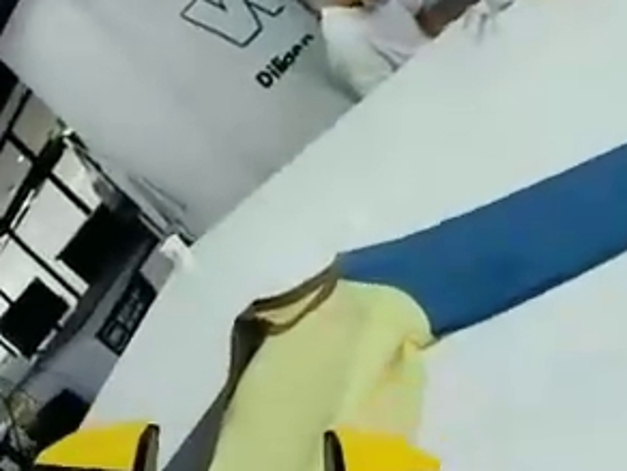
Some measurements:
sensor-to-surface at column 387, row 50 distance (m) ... 1.37
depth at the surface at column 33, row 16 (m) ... 2.42
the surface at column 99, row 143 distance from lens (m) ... 2.82
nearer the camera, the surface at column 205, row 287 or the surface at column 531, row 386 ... surface at column 531, row 386
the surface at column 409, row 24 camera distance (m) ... 1.46
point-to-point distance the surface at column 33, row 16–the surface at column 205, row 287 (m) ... 2.75
